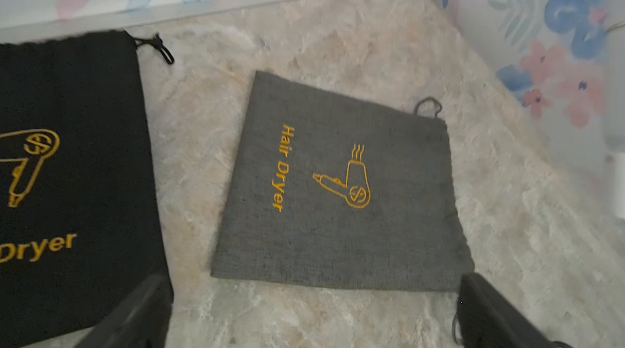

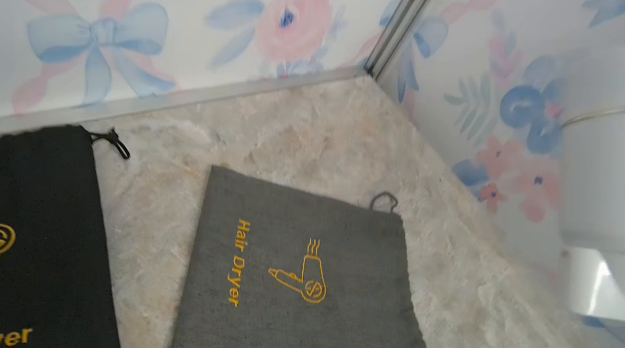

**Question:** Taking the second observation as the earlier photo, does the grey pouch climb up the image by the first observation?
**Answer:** yes

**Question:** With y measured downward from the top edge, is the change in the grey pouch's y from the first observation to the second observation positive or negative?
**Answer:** positive

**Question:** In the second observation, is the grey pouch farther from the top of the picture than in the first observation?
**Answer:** yes

